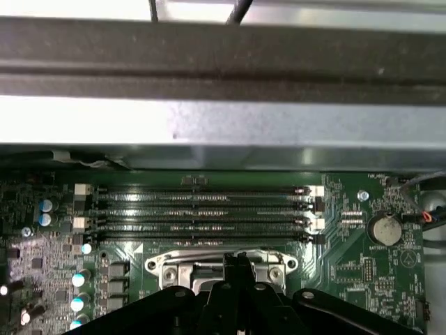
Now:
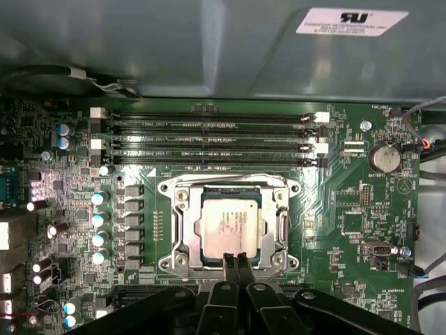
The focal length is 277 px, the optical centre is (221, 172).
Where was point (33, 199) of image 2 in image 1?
[9, 279]
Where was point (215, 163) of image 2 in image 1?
[206, 238]
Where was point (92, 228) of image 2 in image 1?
[71, 311]
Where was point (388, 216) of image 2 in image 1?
[394, 292]
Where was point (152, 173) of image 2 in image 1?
[139, 249]
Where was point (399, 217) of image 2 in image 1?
[406, 293]
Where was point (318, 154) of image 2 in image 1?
[314, 230]
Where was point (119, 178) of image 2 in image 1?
[103, 255]
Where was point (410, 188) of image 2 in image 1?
[414, 260]
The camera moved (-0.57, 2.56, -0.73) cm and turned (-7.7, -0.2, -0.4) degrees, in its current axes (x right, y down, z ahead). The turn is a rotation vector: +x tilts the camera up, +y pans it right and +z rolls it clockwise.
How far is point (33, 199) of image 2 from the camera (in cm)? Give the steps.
Match in image 1: (9, 279)
Lens distortion: small
Without the rotation = (9, 279) rotated by (7.7, 0.2, 0.4) degrees = (19, 236)
Parallax in y = 236 - 199 = 37 px
Pixels from centre = 236 - 172 = 64 px
Depth = (focal length · move down - pixels from centre · move ahead) / parallax = (277 · 2.56 - 64 · (-0.73)) / 37 = (709.12 - (-46.72)) / 37 = 755.84 / 37 = 20.4 cm
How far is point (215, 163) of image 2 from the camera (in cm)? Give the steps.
Match in image 1: (206, 238)
Lens distortion: small
Without the rotation = (206, 238) rotated by (7.7, 0.2, 0.4) degrees = (207, 200)
Parallax in y = 200 - 163 = 37 px
Pixels from centre = 200 - 172 = 28 px
Depth = (focal length · move down - pixels from centre · move ahead) / parallax = (277 · 2.56 - 28 · (-0.73)) / 37 = (709.12 - (-20.44)) / 37 = 729.56 / 37 = 19.7 cm
